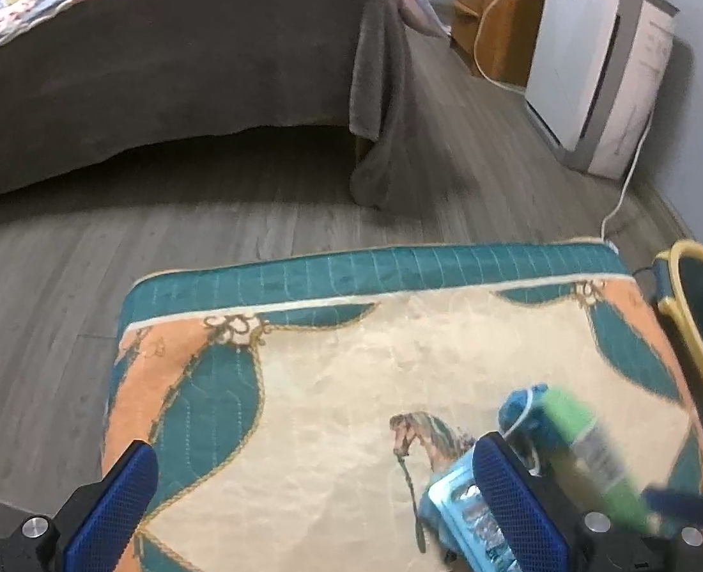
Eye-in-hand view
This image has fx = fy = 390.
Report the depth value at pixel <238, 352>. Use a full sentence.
The distance from the camera to pixel <238, 352> is 28.4 centimetres.

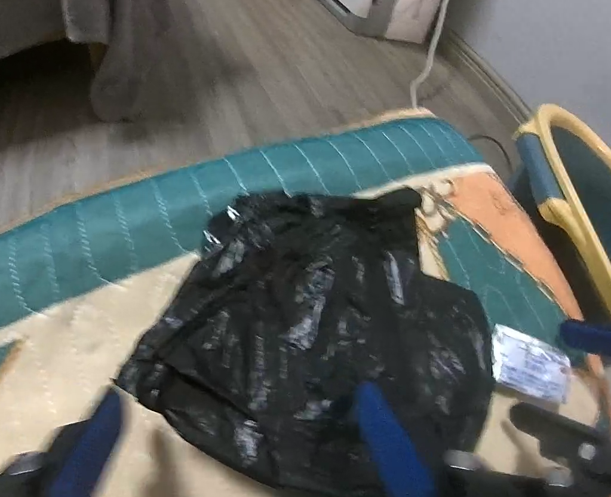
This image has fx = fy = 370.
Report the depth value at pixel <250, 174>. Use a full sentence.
The distance from the camera to pixel <250, 174> is 17.5 centimetres.

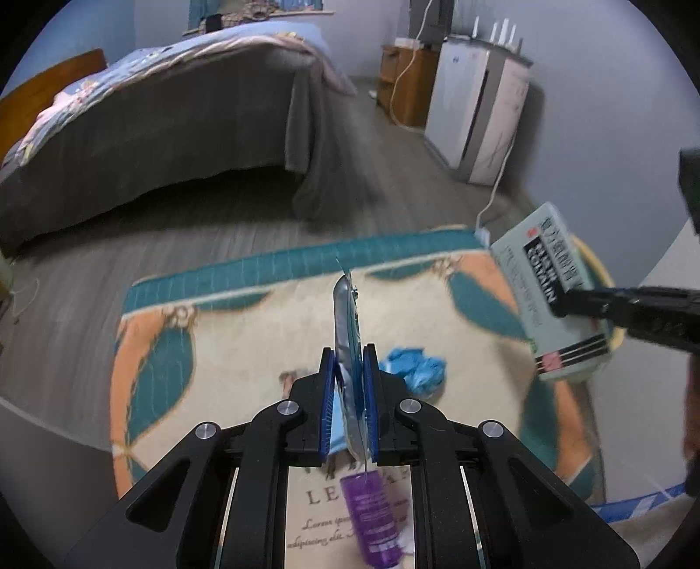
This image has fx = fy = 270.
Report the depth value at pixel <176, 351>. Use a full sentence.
The distance from the camera to pixel <176, 351> is 23.8 centimetres.

